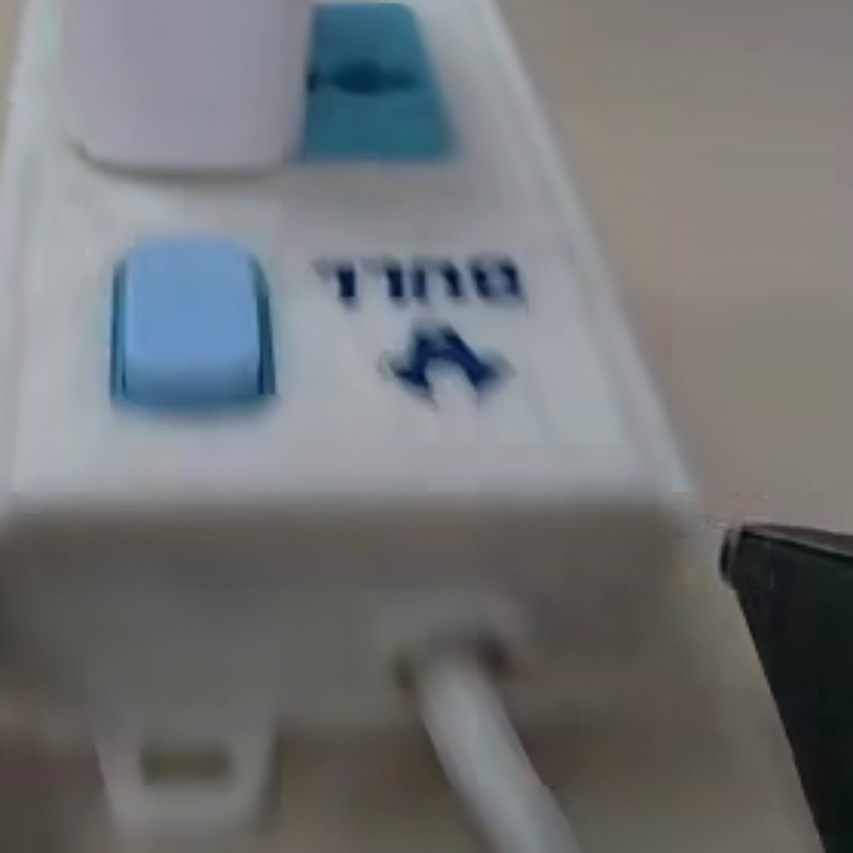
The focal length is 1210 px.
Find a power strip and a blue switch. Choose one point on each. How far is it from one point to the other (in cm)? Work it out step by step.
Power strip: pixel (313, 420), depth: about 8.8 cm
Blue switch: pixel (191, 298), depth: about 9.0 cm
Offset across the image: about 1.3 cm
Depth offset = 9.0 - 8.8 = 0.2 cm
Straight-line distance = sqrt(offset across the image^2 + depth offset^2) = sqrt(1.3^2 + 0.2^2) = 1.3 cm
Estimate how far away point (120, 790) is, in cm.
10.9
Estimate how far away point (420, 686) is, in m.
0.097
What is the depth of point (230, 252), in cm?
9.3
